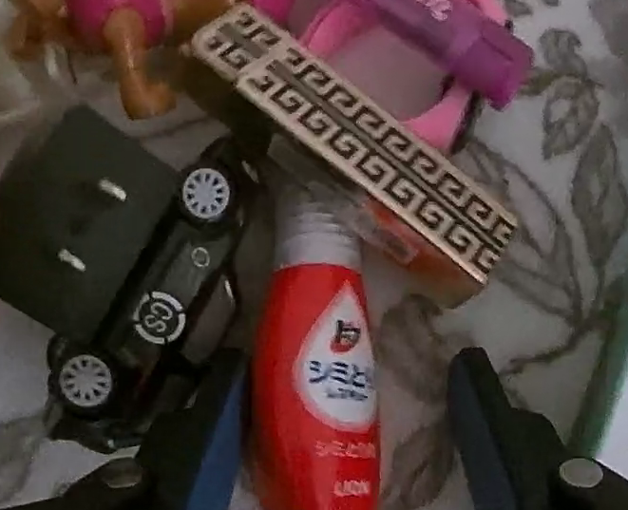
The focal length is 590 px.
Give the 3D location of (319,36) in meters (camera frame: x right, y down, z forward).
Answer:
(0.001, -0.056, 0.142)

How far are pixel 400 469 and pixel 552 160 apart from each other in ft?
0.285

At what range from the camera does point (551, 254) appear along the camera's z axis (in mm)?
136

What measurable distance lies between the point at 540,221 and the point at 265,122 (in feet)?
0.238

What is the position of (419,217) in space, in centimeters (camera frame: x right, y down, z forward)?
(2.0, -0.7, 11.2)

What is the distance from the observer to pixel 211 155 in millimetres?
122

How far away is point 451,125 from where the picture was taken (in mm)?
132

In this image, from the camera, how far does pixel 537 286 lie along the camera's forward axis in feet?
0.439

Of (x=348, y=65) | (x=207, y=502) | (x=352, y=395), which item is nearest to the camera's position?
(x=207, y=502)

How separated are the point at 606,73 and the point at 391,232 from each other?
91mm

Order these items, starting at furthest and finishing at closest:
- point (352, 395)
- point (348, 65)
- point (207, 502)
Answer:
point (348, 65), point (352, 395), point (207, 502)

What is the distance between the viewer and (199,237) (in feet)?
0.385

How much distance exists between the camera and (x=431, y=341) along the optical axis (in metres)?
0.132

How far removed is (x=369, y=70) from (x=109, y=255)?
0.085 meters

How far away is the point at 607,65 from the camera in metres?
0.152

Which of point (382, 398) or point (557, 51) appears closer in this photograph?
point (382, 398)

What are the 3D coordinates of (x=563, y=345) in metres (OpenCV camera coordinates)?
(0.059, 0.022, 0.129)

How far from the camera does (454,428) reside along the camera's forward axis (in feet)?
0.400

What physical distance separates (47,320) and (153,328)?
23 mm

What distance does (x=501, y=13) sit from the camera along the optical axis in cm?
14.0

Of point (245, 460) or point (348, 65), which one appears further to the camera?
point (348, 65)

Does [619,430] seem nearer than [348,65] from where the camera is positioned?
Yes

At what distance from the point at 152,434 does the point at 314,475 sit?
0.031m
